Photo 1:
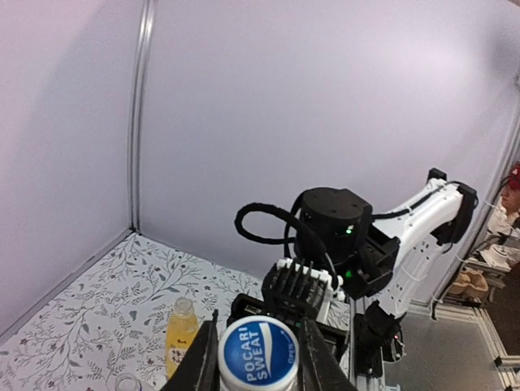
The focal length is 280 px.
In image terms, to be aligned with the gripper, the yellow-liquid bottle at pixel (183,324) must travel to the right.
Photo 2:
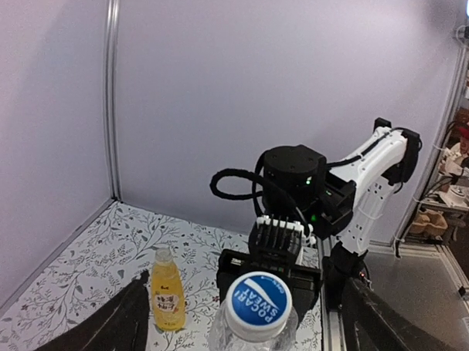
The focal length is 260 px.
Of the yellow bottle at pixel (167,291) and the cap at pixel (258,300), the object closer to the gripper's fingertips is the cap.
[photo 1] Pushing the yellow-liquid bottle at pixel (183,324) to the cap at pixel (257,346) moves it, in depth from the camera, closer
